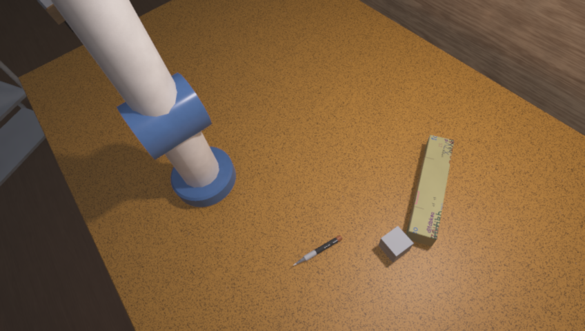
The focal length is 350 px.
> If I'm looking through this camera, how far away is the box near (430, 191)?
590 mm
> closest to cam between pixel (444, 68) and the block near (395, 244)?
The block near (395, 244)
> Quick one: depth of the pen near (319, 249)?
584 mm
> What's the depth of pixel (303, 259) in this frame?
578 mm
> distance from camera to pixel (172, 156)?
554 mm
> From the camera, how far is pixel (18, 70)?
1936 mm
